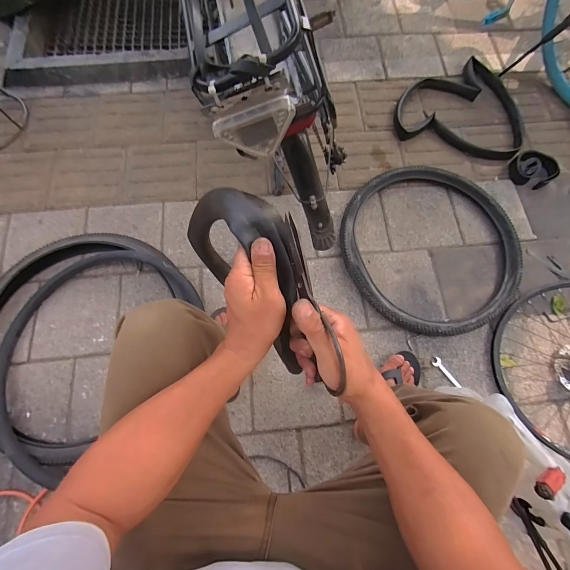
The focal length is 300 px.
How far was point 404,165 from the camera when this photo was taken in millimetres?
1097

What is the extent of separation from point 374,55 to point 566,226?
37.59 inches

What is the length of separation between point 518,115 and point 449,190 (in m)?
0.428

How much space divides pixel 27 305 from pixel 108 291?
22.6 cm

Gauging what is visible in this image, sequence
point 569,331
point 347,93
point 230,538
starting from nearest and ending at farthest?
point 230,538 < point 569,331 < point 347,93

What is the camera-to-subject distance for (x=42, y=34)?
1205 mm

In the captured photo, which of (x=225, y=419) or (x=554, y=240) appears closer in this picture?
(x=225, y=419)

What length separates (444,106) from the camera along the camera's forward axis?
46.60 inches

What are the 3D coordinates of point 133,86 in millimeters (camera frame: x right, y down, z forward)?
(-570, -745, 1149)

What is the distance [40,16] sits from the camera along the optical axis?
1.197 m

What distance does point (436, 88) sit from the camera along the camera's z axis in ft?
3.833

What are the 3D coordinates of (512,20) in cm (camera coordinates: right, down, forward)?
(94.2, -109.7, 128.2)

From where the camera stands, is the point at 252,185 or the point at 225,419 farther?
the point at 252,185

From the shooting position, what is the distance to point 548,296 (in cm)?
93.8

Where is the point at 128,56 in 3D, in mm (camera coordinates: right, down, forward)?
(-596, -868, 1161)

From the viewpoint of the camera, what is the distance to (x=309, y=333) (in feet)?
1.041

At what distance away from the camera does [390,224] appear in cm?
103.8

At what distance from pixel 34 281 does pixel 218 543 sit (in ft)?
3.019

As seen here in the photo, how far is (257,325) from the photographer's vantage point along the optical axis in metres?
0.333

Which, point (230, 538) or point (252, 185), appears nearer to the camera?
point (230, 538)

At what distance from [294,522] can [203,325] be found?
28.0 cm

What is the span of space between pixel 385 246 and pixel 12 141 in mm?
1328

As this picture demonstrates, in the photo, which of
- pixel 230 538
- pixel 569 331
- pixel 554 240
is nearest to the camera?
pixel 230 538
